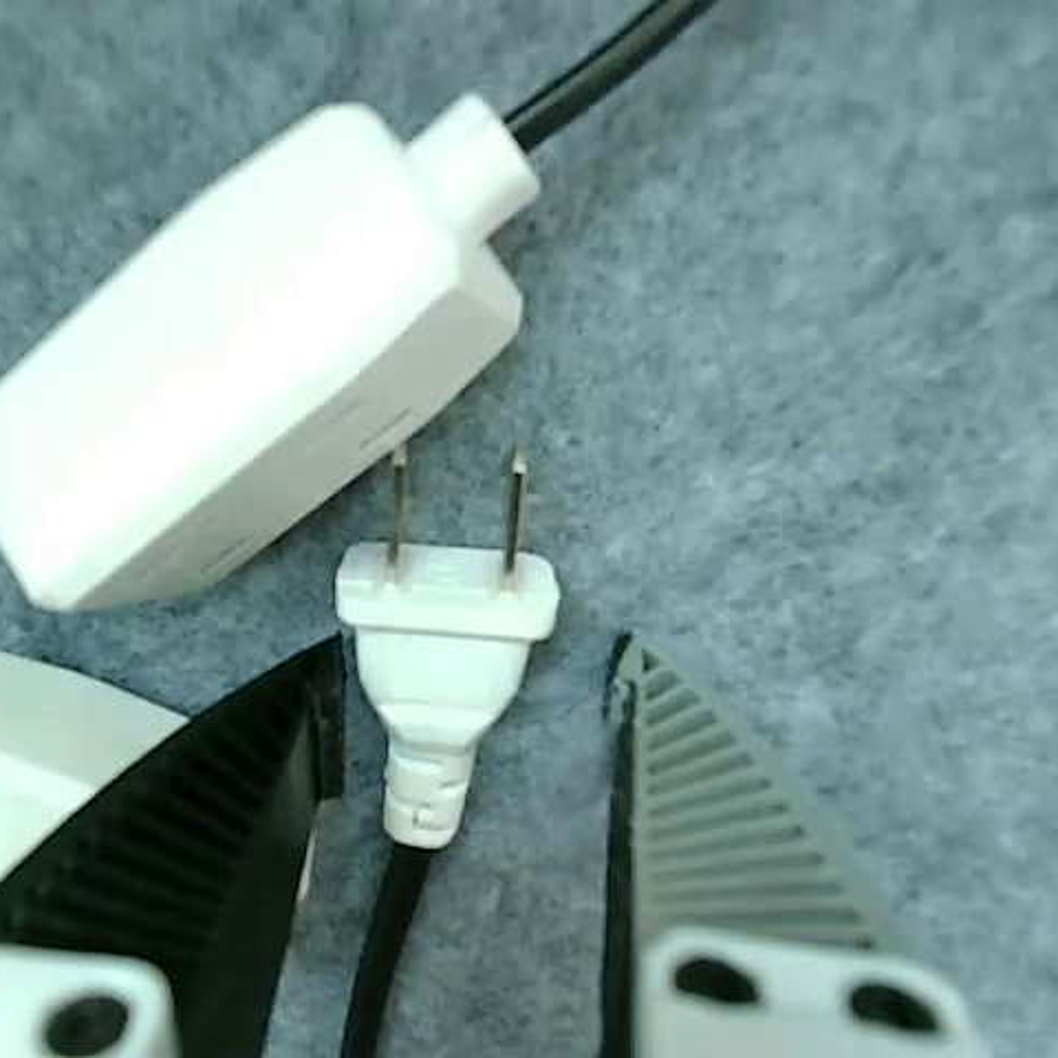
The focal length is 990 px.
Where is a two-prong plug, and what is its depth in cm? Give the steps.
Pixel: (448, 631)
Endpoints: (360, 678), (545, 637)
Size in the image = √((545 - 360)² + (678 - 637)²) = 189 px
Actual size ≈ 2.4 cm
Distance = focal length · actual size / size in the image = 990 · 2.4 / 189 = 12.6 cm
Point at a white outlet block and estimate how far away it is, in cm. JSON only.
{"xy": [239, 351], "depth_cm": 10.3}
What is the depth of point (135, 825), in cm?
9.7
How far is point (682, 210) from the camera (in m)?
0.118
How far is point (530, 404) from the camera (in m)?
0.127
